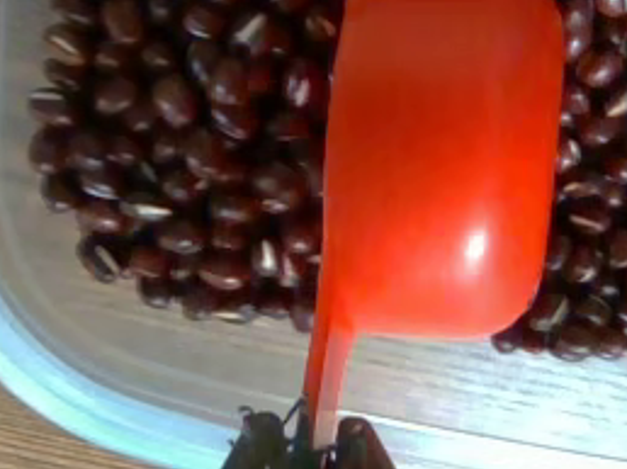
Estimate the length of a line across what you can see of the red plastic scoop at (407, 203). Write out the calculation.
Real span ≈ 3.7 cm
Endpoints: (327, 197), (547, 216)
Span in pixels = √((547 − 327)² + (216 − 197)²) = 221 px
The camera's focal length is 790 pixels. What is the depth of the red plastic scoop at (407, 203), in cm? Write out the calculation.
Depth = focal length × real span / span in pixels = 790 × 3.7 / 221 = 13.2 cm
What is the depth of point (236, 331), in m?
0.186
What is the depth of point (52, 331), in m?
0.189
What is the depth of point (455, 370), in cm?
18.6
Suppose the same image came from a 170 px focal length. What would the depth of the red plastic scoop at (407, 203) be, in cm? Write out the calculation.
Depth = focal length × real span / span in pixels = 170 × 3.7 / 221 = 2.8 cm
